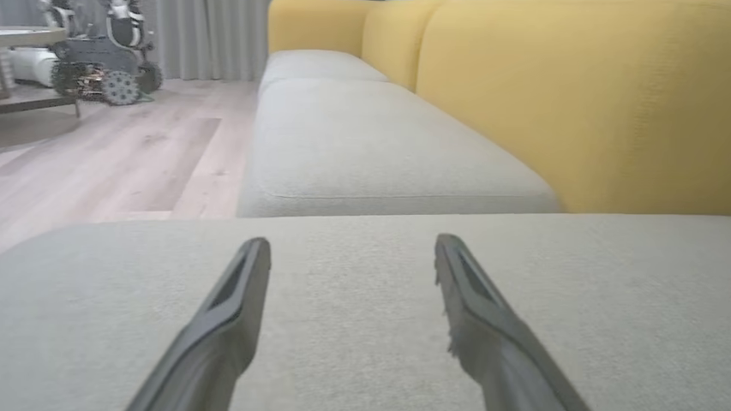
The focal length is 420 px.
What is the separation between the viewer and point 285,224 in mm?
477

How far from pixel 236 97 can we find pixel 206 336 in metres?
3.11

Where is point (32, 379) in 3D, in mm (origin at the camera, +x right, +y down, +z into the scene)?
(-215, 113, 254)

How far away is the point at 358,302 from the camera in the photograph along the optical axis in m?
0.34

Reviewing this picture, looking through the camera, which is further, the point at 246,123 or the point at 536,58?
the point at 246,123

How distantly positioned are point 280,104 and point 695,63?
2.903ft

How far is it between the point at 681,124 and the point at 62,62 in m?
3.08

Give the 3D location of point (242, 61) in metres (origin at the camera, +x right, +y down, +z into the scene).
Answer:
(-1.031, -1.214, 3.496)

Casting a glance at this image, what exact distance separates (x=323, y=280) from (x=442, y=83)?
1174 millimetres

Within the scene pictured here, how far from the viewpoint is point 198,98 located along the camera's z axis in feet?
9.20

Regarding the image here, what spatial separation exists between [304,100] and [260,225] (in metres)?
0.74

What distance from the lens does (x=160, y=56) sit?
10.987 feet

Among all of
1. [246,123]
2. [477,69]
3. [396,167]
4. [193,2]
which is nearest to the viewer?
[396,167]

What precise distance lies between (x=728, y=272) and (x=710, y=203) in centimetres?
39.1

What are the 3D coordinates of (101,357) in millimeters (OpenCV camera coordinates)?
(-180, 104, 273)

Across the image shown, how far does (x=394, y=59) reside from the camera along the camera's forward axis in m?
1.92

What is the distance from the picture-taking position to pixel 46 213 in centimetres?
121.5

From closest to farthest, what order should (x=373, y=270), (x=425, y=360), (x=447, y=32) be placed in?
(x=425, y=360), (x=373, y=270), (x=447, y=32)

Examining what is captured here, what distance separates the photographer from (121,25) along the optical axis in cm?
246.4

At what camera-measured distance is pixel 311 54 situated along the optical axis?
95.41 inches

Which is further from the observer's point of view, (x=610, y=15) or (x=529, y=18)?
(x=529, y=18)

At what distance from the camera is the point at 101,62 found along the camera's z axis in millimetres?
2537

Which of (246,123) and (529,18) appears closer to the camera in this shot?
(529,18)
